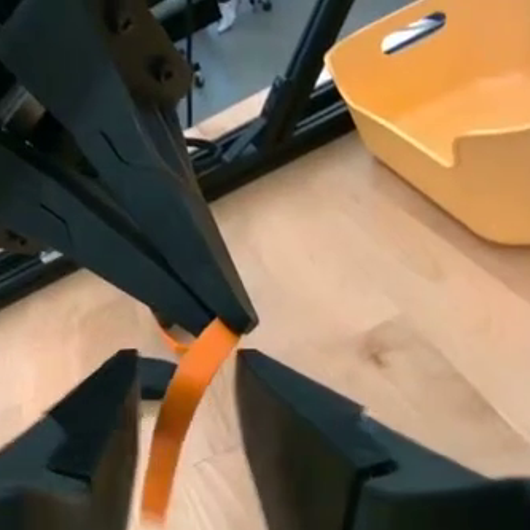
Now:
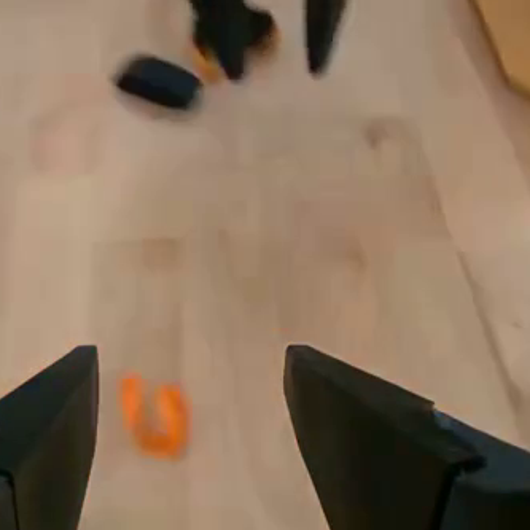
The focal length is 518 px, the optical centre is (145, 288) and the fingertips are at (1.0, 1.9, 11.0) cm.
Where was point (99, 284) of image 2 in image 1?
out of view
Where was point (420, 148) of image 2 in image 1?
[432, 345]
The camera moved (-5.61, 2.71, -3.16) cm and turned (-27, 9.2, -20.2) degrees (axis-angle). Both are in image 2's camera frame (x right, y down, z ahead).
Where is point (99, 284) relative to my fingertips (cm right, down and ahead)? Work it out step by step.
Same point in image 1: out of view, so can't triangulate
Depth by eye ≈ 27.0 cm
Right of the camera = (x - centre x) · depth / focal length = (99 - 145) · 27.0 / 518 = -2.4 cm
Down from the camera = (y - centre y) · depth / focal length = (284 - 288) · 27.0 / 518 = -0.2 cm
Offset = (right, down, depth) - fingertips = (-2.4, -0.2, 27.0) - (1.0, 1.9, 11.0) = (-3.4, -2.1, 16.0) cm
Between the fingers? no
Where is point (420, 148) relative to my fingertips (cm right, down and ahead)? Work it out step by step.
Same point in image 1: (432, 345)
Lens distortion: small
Without the rotation = (432, 345) rotated by (27, -9.2, 20.2) degrees = (343, 182)
Parallax in x = 343 - 420 = -77 px
Pixels from centre = 343 - 145 = 198 px
Depth = (focal length · move right - pixels from centre · move ahead) / parallax = (518 · (-5.61) - 198 · (-3.16)) / (-77) = (-2905.98 - (-625.68)) / (-77) = -2280.3 / (-77) = 29.6 cm
Right of the camera ≈ 15.9 cm
Down from the camera ≈ -8.1 cm
Offset = (right, down, depth) - fingertips = (15.9, -8.1, 29.6) - (1.0, 1.9, 11.0) = (14.9, -10.0, 18.6) cm
Between the fingers? no
